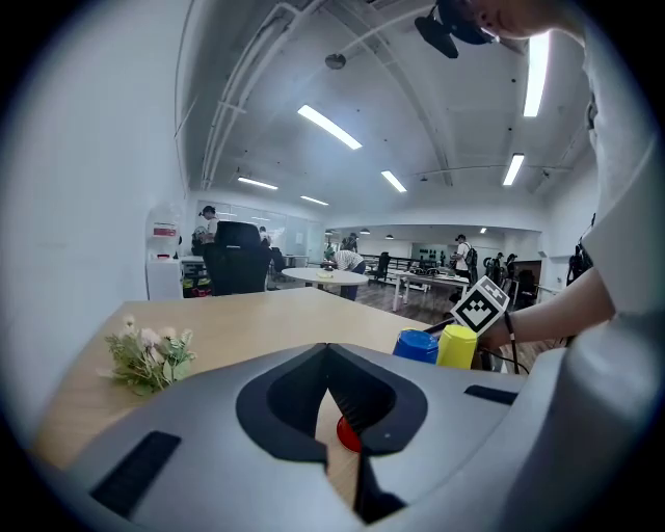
Prompt: Let me know the depth of point 244,161. (in metres) Digits only.
Response: 3.90

Prompt: Estimate depth: the blue cup seen at 419,345. (in metres) Digits only.
Response: 0.14

Prompt: Point 244,232 is how far from the camera? (in metres) Digits only.
Response: 1.00

Prompt: From where this photo was taken, how far away is point 402,232? (in metres) Digits only.
Response: 5.30

